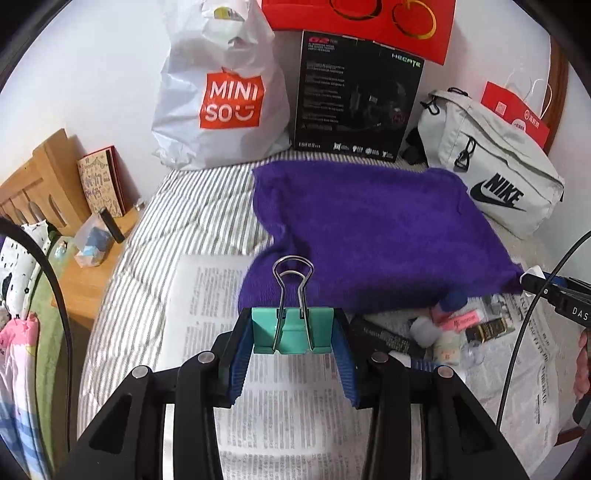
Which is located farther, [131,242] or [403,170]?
[403,170]

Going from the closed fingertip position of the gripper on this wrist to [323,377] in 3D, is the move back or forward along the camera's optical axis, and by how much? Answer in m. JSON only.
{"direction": "forward", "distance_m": 0.037}

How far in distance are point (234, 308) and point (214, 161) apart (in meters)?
0.253

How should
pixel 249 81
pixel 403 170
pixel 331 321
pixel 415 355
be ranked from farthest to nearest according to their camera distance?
pixel 403 170, pixel 249 81, pixel 415 355, pixel 331 321

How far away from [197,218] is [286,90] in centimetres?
26.5

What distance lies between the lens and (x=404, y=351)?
0.562 ft

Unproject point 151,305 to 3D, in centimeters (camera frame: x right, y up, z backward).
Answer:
(-14.4, -5.1, -19.7)

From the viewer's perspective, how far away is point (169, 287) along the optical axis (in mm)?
211

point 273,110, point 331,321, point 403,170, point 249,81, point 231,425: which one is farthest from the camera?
point 403,170

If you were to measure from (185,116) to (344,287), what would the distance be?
1.041ft

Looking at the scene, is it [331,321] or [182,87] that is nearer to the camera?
[331,321]

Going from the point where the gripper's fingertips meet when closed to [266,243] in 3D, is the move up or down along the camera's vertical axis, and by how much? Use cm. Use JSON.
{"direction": "up", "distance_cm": 4.9}

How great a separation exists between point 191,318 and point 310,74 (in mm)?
378

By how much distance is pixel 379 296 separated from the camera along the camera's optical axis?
187 mm

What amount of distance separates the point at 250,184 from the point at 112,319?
262 millimetres

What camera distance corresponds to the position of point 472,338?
0.580ft

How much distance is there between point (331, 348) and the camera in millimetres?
108

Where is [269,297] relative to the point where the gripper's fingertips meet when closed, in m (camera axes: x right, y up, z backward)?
(-0.018, 0.003, -0.045)

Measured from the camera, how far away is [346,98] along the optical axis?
0.306m

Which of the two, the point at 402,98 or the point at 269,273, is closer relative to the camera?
the point at 269,273

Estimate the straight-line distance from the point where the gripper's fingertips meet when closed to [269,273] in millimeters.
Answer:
60

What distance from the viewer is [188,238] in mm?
255

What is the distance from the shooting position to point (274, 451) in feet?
0.412

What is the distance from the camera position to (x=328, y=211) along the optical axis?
0.284 metres

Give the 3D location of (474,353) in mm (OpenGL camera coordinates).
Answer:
(199, -107, -172)

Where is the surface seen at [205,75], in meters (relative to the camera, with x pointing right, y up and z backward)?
(-0.119, 0.248, -0.222)

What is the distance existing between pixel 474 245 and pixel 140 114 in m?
0.733
